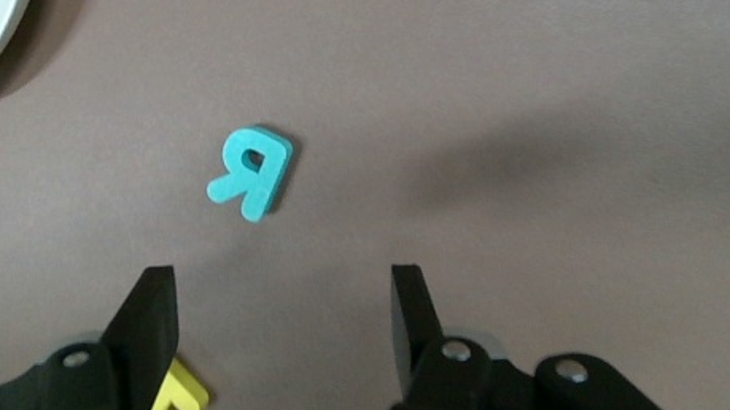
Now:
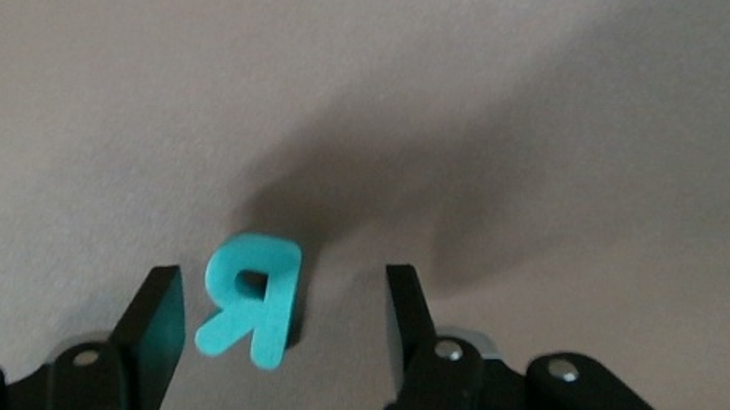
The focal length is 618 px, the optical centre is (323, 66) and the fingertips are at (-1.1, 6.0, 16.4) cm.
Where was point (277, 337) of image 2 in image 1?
[262, 201]
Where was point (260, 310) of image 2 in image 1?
[254, 179]
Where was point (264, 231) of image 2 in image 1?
[269, 127]
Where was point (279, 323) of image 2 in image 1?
[265, 191]
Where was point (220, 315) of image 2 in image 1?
[227, 176]
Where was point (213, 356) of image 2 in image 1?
[217, 203]
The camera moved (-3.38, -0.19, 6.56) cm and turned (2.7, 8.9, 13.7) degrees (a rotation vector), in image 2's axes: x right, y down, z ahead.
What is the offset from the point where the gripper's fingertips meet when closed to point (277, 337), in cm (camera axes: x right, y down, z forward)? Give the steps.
Match in image 1: (262, 201)
Lens distortion: small
With the camera's turn undone = (262, 201) rotated by (-2.7, -8.9, -13.7) degrees = (201, 258)
Shift in y = 258 - 337 = -79 px
Pixels from centre = 258 - 66 = 192 px
Depth = (focal length × move down - pixels from centre × move ahead) / shift = (618 × (-0.19) - 192 × 6.56) / (-79) = (-117.42 - 1259.52) / (-79) = -1376.94 / (-79) = 17.4 cm
Right of the camera = (x - centre x) × depth / focal length = (277 - 323) × 17.4 / 618 = -1.3 cm
Down from the camera = (y - centre y) × depth / focal length = (337 - 66) × 17.4 / 618 = 7.6 cm
From the fingertips = (right, down, depth) - fingertips = (-1.3, 7.6, 17.4) - (-1.1, 6.0, 16.4) = (-0.2, 1.6, 1.0) cm
Would closing now pinch that exact spot? no
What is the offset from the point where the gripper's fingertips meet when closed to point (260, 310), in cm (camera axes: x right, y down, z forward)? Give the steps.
Match in image 1: (254, 179)
Lens distortion: small
With the camera's turn undone = (254, 179) rotated by (-2.7, -8.9, -13.7) degrees = (188, 238)
Shift in x = 188 - 260 = -72 px
Pixels from centre = 188 - 323 = -135 px
Depth = (focal length × move right - pixels from centre × move ahead) / shift = (618 × (-3.38) - (-135) × 6.56) / (-72) = (-2088.84 - (-885.6)) / (-72) = -1203.24 / (-72) = 16.7 cm
Right of the camera = (x - centre x) × depth / focal length = (260 - 323) × 16.7 / 618 = -1.7 cm
Down from the camera = (y - centre y) × depth / focal length = (310 - 66) × 16.7 / 618 = 6.6 cm
From the fingertips = (right, down, depth) - fingertips = (-1.7, 6.6, 16.7) - (-1.1, 6.0, 16.4) = (-0.6, 0.6, 0.3) cm
Would closing now pinch that exact spot? yes
